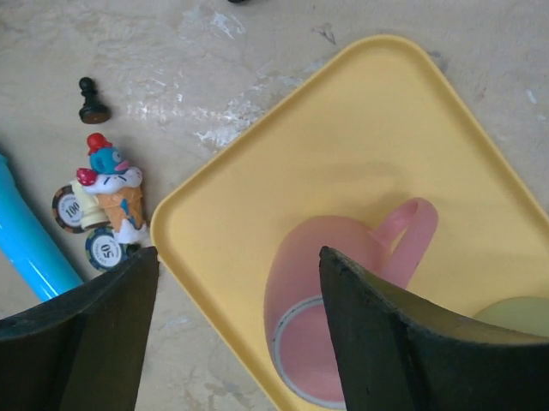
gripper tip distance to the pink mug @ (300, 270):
0.05 m
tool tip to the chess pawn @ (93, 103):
0.19 m
